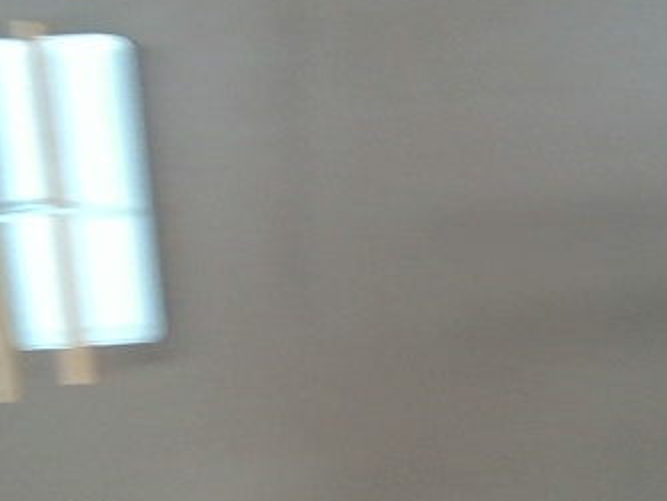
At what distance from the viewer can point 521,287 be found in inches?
25.00

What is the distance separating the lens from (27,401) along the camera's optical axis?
651 mm

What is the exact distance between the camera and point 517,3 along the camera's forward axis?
0.60m

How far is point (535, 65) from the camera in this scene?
0.61m

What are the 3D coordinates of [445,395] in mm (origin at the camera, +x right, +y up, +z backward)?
(95, -123, -649)

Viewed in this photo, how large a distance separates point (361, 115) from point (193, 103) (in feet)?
0.43

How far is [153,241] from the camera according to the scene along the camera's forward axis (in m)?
0.63

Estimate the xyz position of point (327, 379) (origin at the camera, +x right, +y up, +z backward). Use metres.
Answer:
(-0.004, -0.108, -0.647)

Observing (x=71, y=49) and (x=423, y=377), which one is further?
(x=423, y=377)

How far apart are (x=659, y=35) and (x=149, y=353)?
1.595ft

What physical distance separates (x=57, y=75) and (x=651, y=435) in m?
0.57

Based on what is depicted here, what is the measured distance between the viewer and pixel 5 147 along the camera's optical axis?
615 mm

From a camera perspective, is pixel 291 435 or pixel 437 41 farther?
pixel 291 435

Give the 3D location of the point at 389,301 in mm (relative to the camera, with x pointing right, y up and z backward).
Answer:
(47, -42, -637)

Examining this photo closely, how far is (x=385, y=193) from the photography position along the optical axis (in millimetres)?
625

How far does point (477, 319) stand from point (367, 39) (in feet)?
0.80

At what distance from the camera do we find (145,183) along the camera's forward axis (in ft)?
2.05

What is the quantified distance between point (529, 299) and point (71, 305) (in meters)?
0.37

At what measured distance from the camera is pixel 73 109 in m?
0.61

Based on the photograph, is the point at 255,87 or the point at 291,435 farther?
the point at 291,435

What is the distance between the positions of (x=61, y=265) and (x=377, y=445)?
0.969 feet
